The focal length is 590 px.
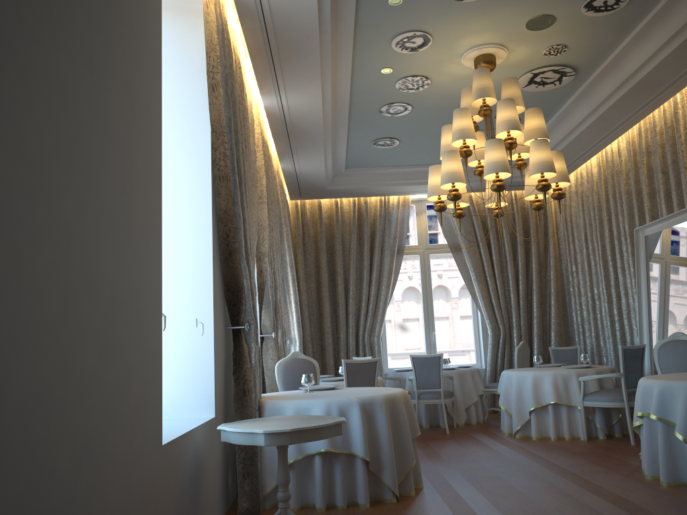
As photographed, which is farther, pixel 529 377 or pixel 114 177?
pixel 529 377

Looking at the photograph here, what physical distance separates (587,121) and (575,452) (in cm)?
434

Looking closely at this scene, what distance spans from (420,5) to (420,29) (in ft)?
1.40

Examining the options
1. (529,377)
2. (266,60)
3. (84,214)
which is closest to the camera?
(84,214)

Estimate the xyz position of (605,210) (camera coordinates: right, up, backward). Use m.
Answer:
(4.10, 0.73, -9.30)

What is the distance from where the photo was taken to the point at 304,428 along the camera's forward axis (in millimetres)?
3547

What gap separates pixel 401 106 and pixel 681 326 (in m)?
4.29

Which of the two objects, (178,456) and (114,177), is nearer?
(114,177)

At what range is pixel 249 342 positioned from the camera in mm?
5013

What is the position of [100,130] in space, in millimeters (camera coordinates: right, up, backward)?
(-976, 510, -2387)

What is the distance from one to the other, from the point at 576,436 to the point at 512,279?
4046 mm

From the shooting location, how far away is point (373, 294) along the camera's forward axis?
10.9 meters

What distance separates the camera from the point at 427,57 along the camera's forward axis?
6.49 meters

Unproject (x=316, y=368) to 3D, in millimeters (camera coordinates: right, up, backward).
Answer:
(-301, -1231, -6594)

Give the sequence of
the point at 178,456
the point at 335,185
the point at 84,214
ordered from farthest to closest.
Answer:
the point at 335,185
the point at 178,456
the point at 84,214

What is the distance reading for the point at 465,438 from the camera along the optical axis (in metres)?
7.74

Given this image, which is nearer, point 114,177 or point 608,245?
point 114,177

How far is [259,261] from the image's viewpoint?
23.4ft

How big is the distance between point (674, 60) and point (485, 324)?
5923 millimetres

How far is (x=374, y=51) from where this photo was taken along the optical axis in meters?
6.30

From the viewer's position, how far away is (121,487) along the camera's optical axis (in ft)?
8.01

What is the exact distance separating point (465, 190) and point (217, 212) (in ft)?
10.1

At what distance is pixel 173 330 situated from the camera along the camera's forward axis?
4.48 meters
